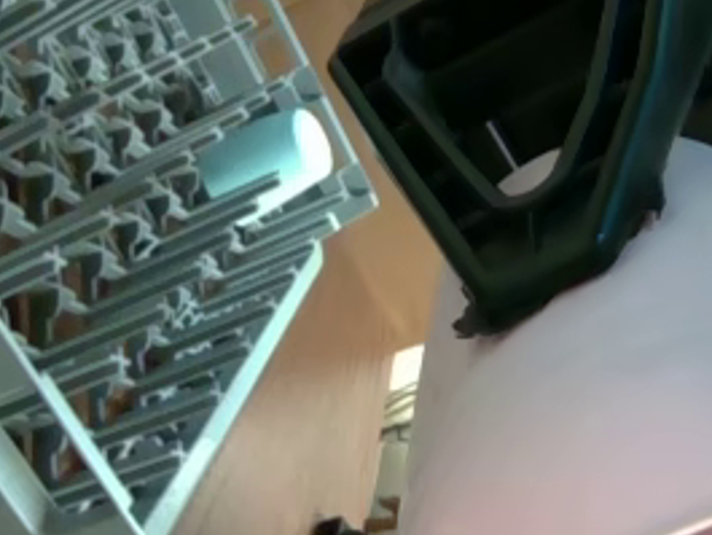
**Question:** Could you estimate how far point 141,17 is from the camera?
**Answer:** 68cm

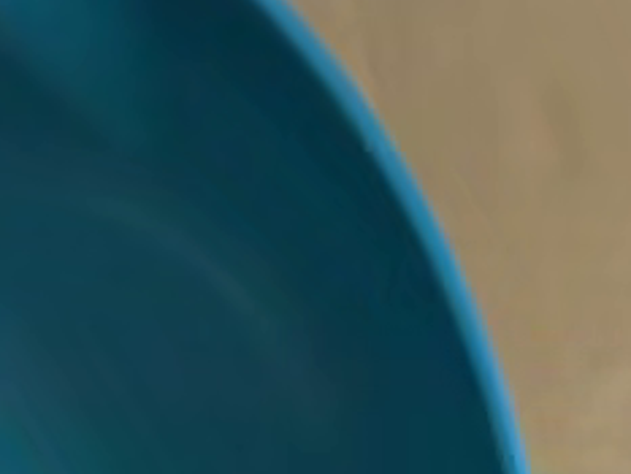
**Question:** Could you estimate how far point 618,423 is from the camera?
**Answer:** 30cm

